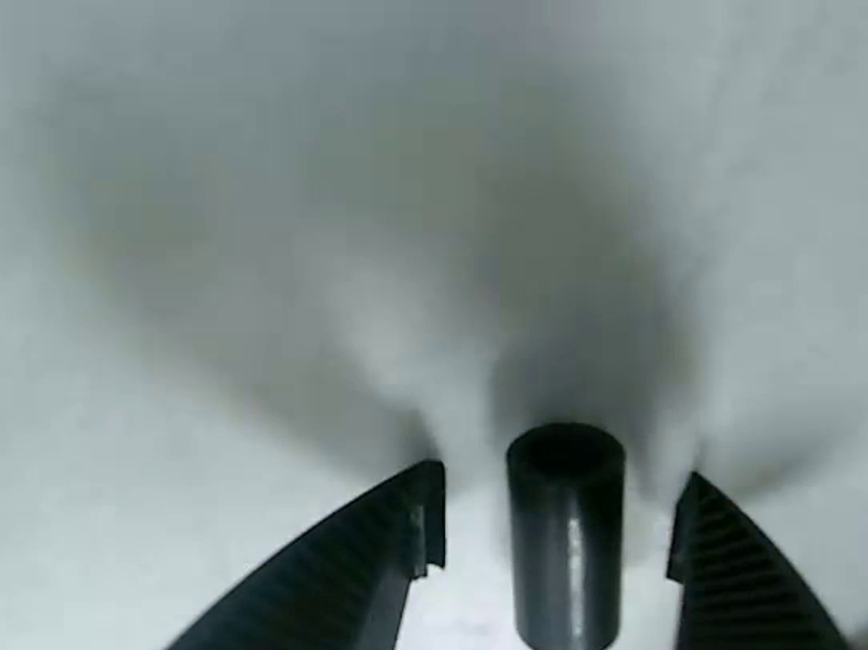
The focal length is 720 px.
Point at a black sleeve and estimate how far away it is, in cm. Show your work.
Pixel: (569, 537)
Edge pixels: (511, 541), (622, 541)
Span in pixels = 622 - 511 = 111 px
Real span: about 1.7 cm
Distance = focal length * real span / span in pixels = 720 * 1.7 / 111 = 11.0 cm
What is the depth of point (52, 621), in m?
0.135
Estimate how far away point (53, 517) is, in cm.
12.4
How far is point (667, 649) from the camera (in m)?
0.137
